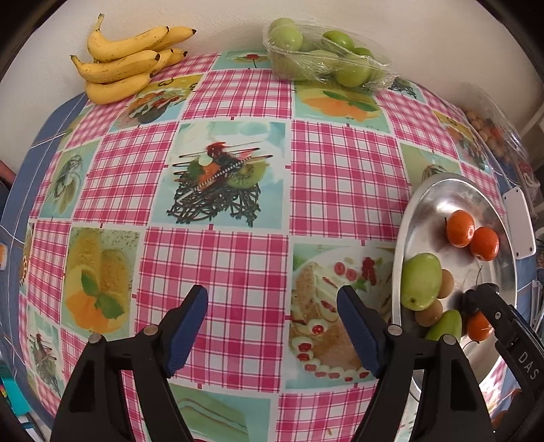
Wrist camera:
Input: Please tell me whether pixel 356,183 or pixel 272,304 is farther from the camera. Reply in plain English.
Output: Pixel 356,183 is the more distant one.
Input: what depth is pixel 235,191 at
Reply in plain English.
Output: Estimated at 6.8 inches.
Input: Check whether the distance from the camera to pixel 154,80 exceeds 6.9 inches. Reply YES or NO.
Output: YES.
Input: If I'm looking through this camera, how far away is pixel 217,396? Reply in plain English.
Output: Its depth is about 4.8 inches.
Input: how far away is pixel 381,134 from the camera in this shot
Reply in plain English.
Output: The depth is 7.7 inches.
